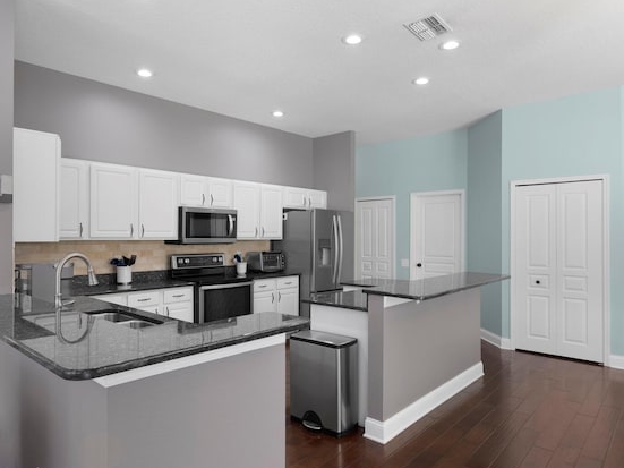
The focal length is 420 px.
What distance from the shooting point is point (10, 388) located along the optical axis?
6.95 ft

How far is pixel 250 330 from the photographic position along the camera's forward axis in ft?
5.42

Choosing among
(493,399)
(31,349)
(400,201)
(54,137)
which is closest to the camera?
(31,349)

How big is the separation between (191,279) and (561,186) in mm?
4437

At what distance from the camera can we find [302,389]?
3.13 metres

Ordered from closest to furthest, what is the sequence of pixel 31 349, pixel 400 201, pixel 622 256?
1. pixel 31 349
2. pixel 622 256
3. pixel 400 201

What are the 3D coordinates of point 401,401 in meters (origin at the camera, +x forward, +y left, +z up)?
(3.10, -0.66, -1.24)

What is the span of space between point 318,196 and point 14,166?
13.7ft

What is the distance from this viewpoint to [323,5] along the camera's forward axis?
291 centimetres

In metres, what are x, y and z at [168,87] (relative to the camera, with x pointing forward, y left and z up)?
(4.47, 1.54, 1.56)

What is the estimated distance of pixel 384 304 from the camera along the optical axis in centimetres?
292

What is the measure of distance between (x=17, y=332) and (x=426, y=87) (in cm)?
422

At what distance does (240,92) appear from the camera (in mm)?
4616

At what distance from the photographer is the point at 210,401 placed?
163 centimetres

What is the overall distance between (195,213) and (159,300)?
3.59 ft

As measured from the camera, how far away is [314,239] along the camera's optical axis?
570cm

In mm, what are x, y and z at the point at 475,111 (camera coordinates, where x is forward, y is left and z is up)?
(5371, -2077, 1558)

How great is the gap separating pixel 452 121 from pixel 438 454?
446cm

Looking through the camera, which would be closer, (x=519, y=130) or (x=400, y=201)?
(x=519, y=130)

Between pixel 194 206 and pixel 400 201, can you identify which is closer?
pixel 194 206

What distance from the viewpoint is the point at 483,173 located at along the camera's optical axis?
573cm

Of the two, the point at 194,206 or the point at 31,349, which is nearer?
the point at 31,349

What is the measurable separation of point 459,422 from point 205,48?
11.9ft
